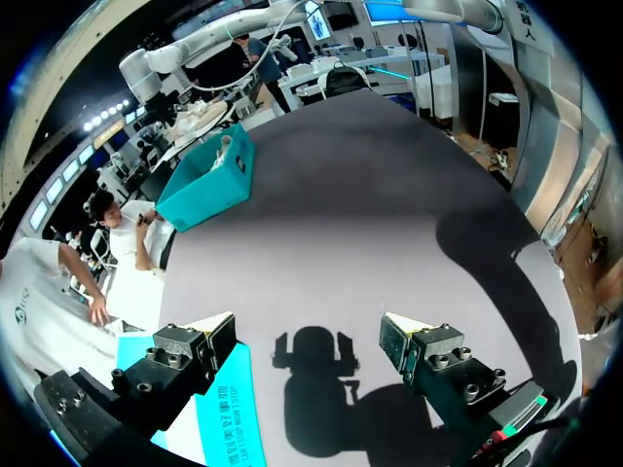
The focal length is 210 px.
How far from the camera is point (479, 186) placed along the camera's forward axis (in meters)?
0.347

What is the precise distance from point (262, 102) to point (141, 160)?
155.35 inches

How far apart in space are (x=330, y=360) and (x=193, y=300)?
363 millimetres

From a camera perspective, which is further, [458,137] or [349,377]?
[458,137]

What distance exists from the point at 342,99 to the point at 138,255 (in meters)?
1.542

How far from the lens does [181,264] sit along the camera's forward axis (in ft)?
1.763

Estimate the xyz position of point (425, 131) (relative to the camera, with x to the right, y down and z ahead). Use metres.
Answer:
(0.369, -0.337, 0.512)

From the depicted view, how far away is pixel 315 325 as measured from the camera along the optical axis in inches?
12.64

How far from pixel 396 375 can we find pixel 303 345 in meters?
0.158

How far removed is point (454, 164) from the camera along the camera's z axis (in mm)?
406

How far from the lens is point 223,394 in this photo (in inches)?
8.42

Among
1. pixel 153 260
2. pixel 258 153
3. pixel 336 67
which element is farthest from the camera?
pixel 336 67

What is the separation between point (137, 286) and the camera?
1.024 m

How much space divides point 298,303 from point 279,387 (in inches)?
6.19

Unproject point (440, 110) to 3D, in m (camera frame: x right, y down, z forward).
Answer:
(1.285, -1.255, 1.421)

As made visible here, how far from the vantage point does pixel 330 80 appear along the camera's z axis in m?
1.325

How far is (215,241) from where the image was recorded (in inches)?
21.00

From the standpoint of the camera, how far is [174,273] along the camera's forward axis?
1.725 ft

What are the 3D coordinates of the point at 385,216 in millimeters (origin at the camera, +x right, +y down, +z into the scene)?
(155, -44, 395)

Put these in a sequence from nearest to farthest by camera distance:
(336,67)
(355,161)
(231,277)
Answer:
(231,277) < (355,161) < (336,67)

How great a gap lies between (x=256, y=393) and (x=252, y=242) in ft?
1.091

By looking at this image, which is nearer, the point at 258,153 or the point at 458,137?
the point at 258,153

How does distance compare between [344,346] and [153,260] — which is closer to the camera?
[344,346]
